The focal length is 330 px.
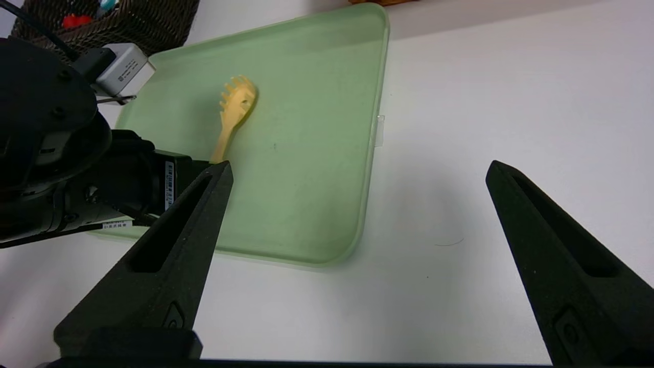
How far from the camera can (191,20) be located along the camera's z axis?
0.492 metres

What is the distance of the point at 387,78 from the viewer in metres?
0.320

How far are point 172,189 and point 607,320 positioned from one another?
26.7 centimetres

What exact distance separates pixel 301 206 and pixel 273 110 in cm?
12.2

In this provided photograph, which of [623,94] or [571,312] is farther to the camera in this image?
[623,94]

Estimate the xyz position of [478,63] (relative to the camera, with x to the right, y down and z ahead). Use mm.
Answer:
(129, -108, 287)

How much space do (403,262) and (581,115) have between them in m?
0.166

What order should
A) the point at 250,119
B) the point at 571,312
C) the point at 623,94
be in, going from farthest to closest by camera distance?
1. the point at 250,119
2. the point at 623,94
3. the point at 571,312

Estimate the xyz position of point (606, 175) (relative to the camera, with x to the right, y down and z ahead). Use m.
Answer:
(0.182, -0.008, 0.217)

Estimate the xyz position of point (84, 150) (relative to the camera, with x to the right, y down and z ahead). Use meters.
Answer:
(-0.147, -0.023, 0.197)

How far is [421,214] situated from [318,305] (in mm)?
107

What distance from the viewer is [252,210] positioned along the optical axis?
320mm

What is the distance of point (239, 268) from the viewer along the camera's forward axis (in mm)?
304

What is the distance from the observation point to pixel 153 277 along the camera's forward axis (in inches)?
3.00

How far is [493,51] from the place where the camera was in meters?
0.286

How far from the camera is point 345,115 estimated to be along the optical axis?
0.318 meters

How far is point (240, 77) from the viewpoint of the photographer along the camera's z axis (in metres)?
0.390

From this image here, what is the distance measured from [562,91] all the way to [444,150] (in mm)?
96

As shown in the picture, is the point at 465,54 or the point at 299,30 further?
the point at 299,30

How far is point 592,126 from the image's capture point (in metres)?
0.232

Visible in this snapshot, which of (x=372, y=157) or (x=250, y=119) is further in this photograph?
(x=250, y=119)

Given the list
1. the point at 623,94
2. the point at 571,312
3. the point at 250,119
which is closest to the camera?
the point at 571,312

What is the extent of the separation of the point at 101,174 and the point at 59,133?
0.183ft
